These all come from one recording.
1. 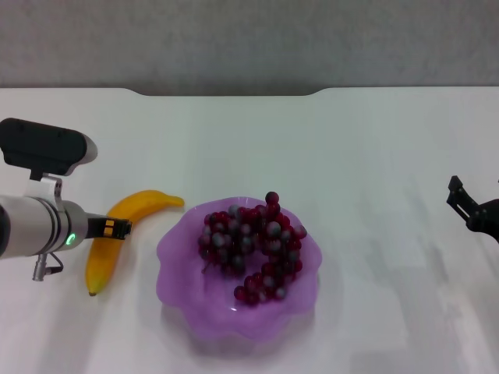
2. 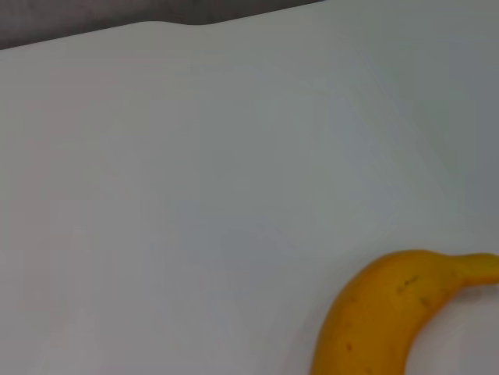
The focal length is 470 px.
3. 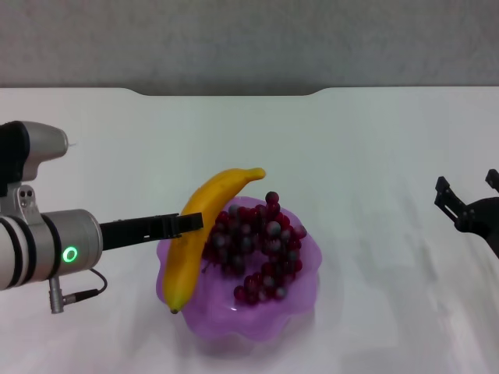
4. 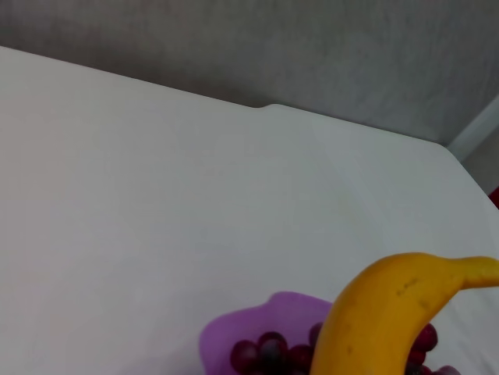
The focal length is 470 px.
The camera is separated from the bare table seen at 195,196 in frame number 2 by 291 millimetres.
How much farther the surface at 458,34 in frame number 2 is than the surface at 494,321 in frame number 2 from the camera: 145 millimetres.
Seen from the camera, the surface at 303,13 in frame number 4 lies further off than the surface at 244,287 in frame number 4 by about 161 millimetres.
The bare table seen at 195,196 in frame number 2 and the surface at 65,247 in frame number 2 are 80 millimetres apart.
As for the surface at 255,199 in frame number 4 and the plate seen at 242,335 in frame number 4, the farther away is the surface at 255,199 in frame number 4.
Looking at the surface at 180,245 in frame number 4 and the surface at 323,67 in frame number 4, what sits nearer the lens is the surface at 180,245 in frame number 4.
